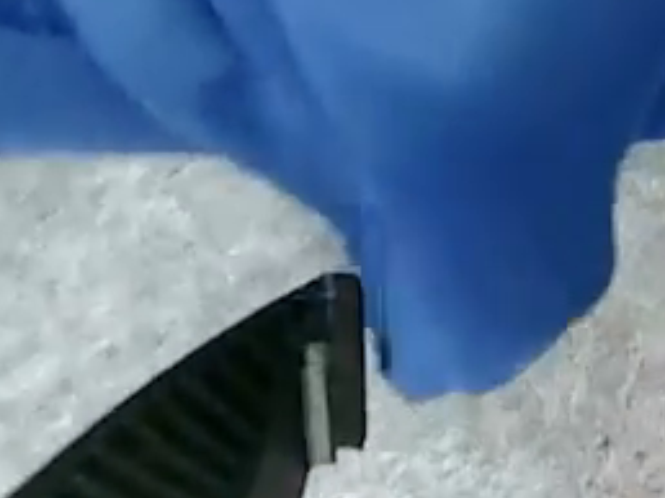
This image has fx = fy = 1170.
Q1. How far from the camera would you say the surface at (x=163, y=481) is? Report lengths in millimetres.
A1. The surface at (x=163, y=481) sits about 102 millimetres away.

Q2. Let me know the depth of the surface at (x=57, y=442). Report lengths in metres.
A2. 0.153 metres or so.

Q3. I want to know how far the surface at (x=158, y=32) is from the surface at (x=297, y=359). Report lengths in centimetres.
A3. Estimated: 3.6 centimetres.

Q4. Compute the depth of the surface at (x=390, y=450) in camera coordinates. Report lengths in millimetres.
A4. Somewhere near 169 millimetres.

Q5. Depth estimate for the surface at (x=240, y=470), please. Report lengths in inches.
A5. About 4.1 inches.

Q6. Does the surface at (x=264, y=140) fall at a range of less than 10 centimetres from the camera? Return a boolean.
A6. False

